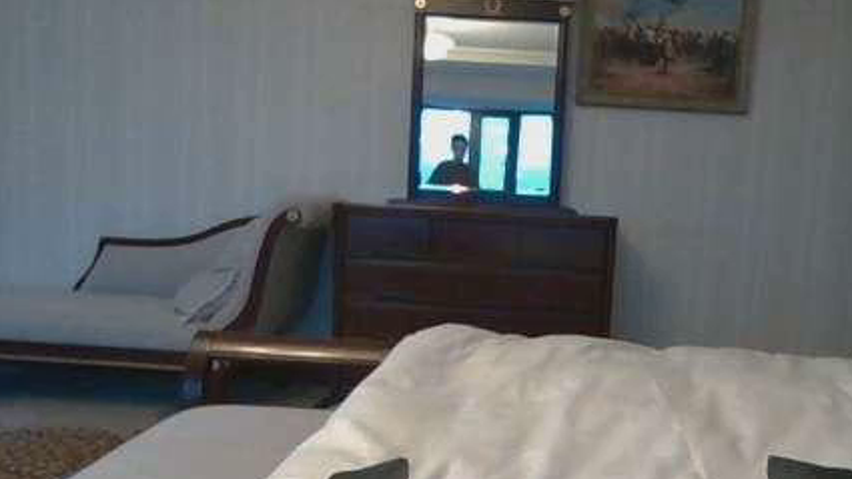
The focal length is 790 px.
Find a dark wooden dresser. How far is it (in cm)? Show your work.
Pixel: (415, 267)
Edges: (333, 272), (612, 272)
Span in the image = 612 - 333 = 279 px
Physical span ≈ 113.2 cm
Depth = focal length * physical span / span in the image = 790 * 113.2 / 279 = 320.5 cm
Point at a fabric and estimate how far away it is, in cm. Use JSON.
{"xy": [558, 437], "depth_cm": 100.2}
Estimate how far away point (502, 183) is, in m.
3.658
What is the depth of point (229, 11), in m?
3.558
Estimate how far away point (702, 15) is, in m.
3.614
